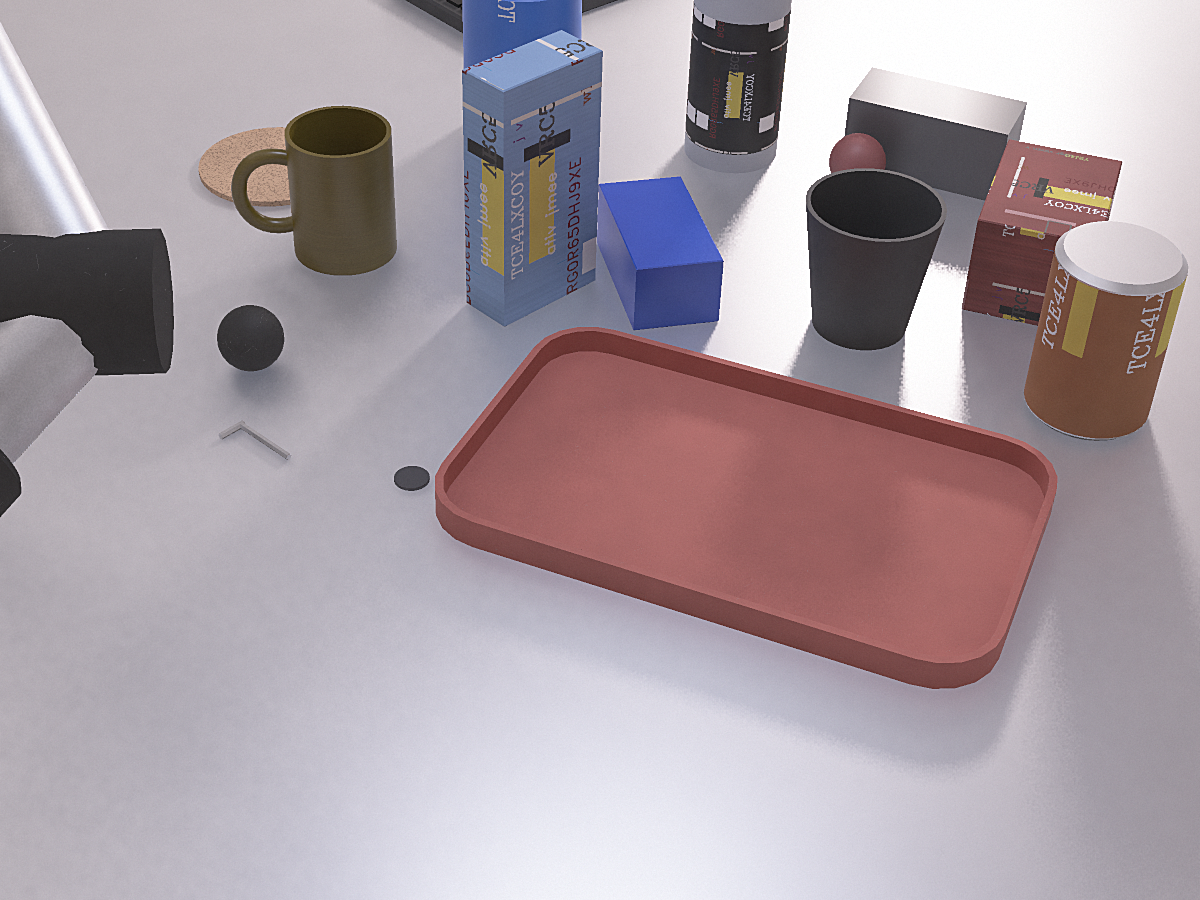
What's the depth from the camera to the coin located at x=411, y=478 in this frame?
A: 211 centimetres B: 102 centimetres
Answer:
B
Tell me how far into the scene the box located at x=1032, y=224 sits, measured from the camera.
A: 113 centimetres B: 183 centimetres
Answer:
A
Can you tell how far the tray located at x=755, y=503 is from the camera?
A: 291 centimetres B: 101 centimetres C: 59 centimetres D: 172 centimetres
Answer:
B
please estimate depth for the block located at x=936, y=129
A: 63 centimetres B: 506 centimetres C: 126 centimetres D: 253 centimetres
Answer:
C
